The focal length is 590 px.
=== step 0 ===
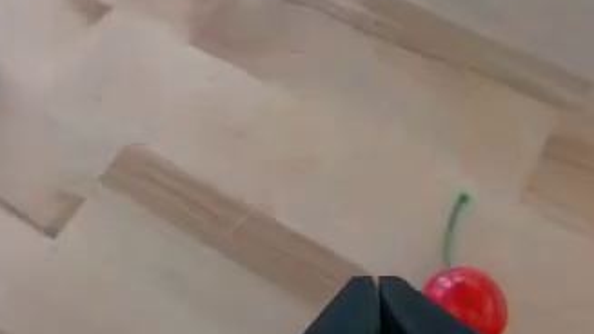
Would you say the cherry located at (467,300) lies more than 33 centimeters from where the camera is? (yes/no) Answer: No
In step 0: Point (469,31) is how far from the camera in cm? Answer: The image puts point (469,31) at a depth of 22.1 centimeters.
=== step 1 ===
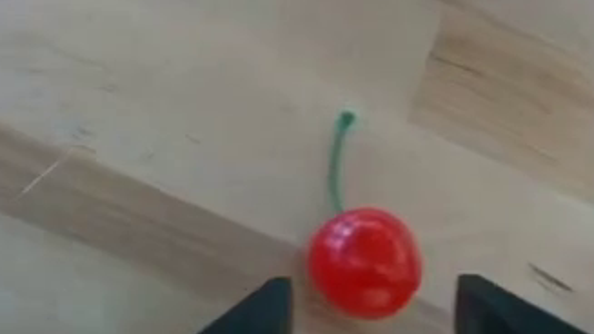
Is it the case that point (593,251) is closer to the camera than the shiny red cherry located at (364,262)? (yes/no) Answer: No
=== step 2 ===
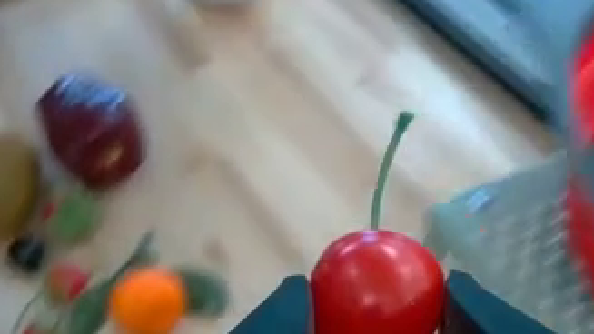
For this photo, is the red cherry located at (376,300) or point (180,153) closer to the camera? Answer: Between the red cherry located at (376,300) and point (180,153), the one more in the foreground is the red cherry located at (376,300).
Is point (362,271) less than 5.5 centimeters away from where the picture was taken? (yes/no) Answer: No
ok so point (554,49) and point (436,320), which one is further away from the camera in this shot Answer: Ranking point (554,49) and point (436,320) by depth, the farther comes out as point (554,49).
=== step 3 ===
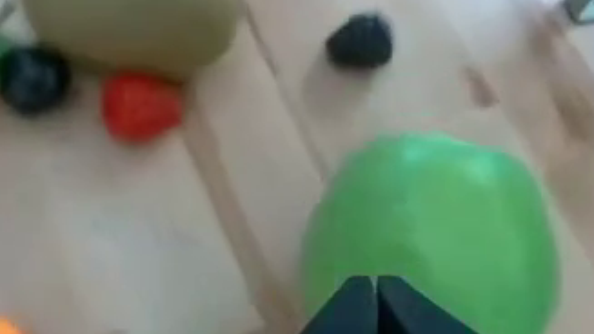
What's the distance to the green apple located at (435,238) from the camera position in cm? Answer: The green apple located at (435,238) lies at roughly 15.7 centimeters from the camera.
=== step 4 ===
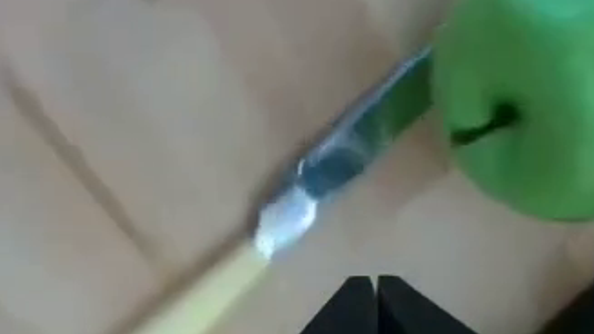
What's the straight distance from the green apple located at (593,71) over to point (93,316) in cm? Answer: In the real scene, the green apple located at (593,71) and point (93,316) are separated by 14.6 centimeters, point to point.
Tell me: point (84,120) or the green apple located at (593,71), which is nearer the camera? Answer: Point (84,120) and the green apple located at (593,71) differ in depth, and the closer of them is the green apple located at (593,71).
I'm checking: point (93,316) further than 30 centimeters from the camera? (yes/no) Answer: No
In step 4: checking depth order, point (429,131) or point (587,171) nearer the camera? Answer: Measured from the camera, the closer of point (429,131) and point (587,171) is point (587,171).
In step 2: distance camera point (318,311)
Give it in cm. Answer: The distance from the camera to point (318,311) is 10.0 centimeters.
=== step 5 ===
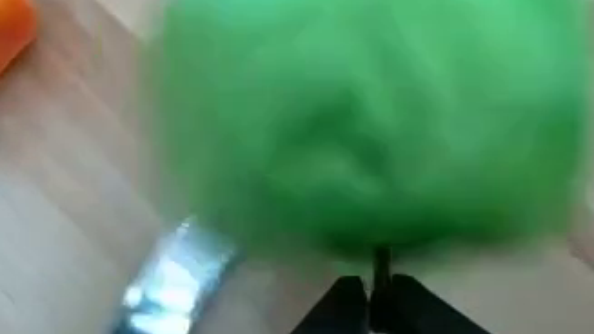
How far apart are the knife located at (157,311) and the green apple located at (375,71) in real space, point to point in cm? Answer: distance from the knife located at (157,311) to the green apple located at (375,71) is roughly 7.8 centimeters
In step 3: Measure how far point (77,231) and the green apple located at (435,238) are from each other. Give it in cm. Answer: A straight line from point (77,231) to the green apple located at (435,238) would be 12.2 centimeters long.
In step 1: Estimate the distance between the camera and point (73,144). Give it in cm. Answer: The range from the camera to point (73,144) is 14.5 centimeters.
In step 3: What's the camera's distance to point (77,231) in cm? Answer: Point (77,231) appears at a camera distance of 20.5 centimeters.
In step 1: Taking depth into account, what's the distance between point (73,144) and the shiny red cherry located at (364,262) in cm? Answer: The direct distance between point (73,144) and the shiny red cherry located at (364,262) works out to 7.5 centimeters.
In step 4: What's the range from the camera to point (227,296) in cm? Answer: The depth at point (227,296) is 17.6 centimeters.
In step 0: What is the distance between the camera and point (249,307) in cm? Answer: The estimated depth of point (249,307) from the camera is 18.6 centimeters.
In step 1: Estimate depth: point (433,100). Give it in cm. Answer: Measured from the camera, point (433,100) is 16.4 centimeters away.
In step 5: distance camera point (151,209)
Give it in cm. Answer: Seen from the camera, point (151,209) lies at a depth of 14.6 centimeters.
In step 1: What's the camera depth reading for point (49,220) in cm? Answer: Seen from the camera, point (49,220) lies at a depth of 13.9 centimeters.
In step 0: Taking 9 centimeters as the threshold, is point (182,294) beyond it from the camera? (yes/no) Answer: Yes
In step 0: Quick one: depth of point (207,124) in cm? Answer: The distance between the lens and point (207,124) is 21.6 centimeters.
